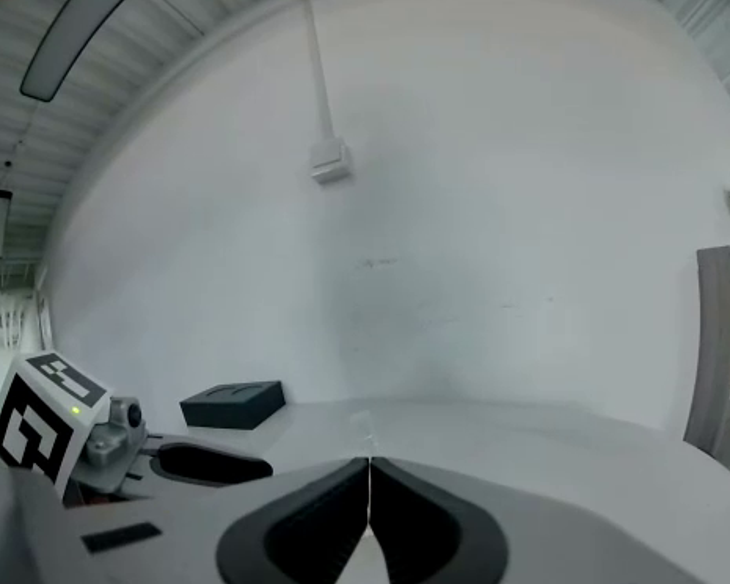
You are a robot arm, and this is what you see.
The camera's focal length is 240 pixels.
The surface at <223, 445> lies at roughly 0.372 m from the camera.
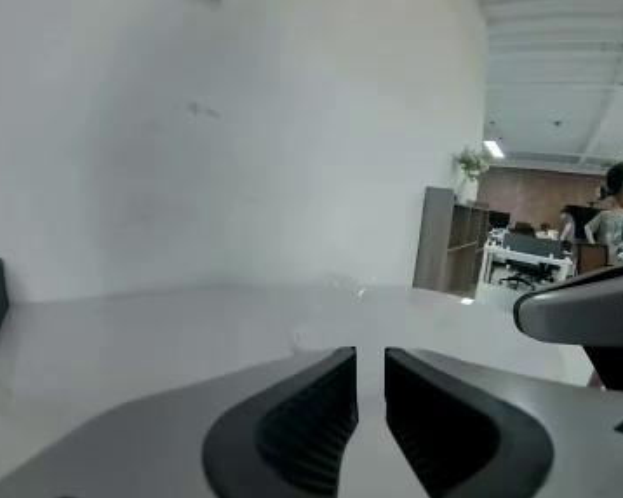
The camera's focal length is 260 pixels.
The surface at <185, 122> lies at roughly 0.410 m from the camera.
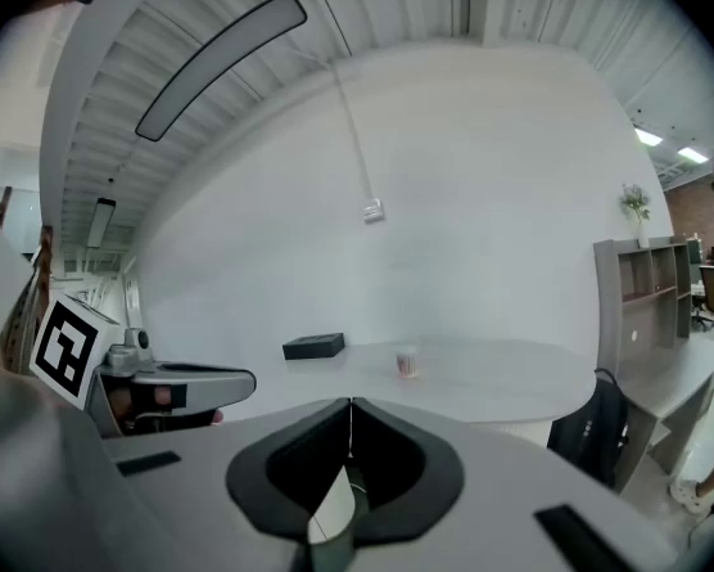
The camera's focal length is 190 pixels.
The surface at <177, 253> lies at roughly 1.295 m from the camera.
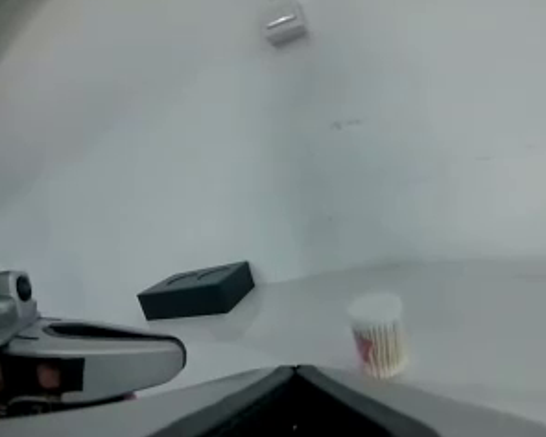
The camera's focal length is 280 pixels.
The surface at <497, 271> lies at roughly 0.379 m from the camera.
